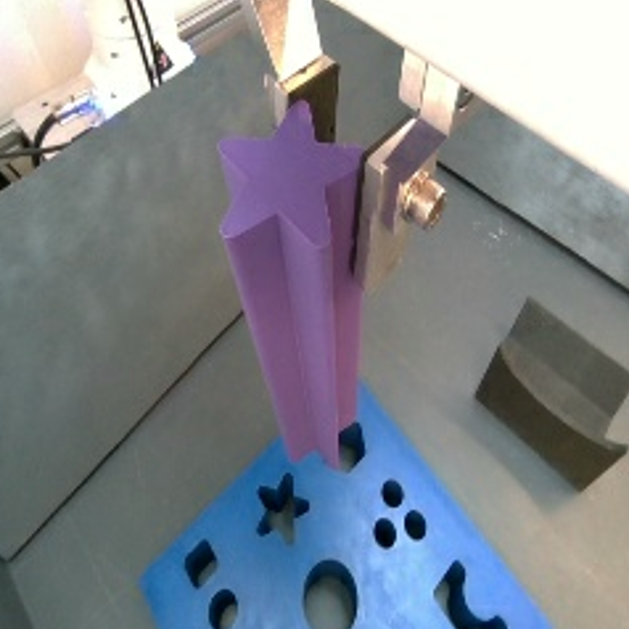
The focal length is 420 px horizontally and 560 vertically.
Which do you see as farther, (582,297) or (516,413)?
(582,297)

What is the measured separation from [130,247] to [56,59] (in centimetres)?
52.0

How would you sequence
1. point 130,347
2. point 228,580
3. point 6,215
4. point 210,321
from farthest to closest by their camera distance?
point 210,321, point 130,347, point 6,215, point 228,580

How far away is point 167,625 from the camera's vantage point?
0.311 m

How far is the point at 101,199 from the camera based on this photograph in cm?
40.7

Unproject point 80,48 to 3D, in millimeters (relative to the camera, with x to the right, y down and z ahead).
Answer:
(-441, -376, 768)

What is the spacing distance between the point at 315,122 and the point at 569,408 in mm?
420

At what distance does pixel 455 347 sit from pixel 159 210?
351 mm

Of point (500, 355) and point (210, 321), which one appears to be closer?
point (500, 355)

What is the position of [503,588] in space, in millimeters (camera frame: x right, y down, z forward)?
(148, 161, 323)

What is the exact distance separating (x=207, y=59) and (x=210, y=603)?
41.4cm

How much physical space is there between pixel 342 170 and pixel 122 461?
391 millimetres

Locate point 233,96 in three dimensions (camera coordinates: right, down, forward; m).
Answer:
(-0.095, -0.192, 0.483)

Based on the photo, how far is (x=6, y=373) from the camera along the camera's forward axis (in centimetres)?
36.4

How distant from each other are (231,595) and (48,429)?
20.9 centimetres

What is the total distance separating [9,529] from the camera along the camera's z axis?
14.55 inches

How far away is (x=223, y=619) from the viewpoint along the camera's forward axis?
347 millimetres

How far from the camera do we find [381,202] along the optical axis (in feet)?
0.376

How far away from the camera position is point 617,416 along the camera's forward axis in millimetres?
443

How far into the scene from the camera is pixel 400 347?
48.3 centimetres

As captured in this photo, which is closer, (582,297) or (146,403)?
(146,403)

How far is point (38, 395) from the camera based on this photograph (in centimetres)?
37.9

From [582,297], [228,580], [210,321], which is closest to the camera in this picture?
[228,580]
